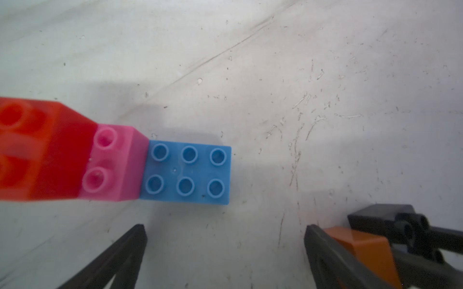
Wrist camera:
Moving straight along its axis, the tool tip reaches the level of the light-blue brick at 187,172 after 0.5 inches.
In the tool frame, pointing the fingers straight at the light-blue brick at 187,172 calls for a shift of 0.9 inches left and 1.3 inches up.
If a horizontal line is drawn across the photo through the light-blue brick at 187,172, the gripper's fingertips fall below it.
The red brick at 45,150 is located 3.4 inches from the end effector's fingertips.
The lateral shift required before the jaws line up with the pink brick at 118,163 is 1.9 inches left.
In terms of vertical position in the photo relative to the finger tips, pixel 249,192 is further up.
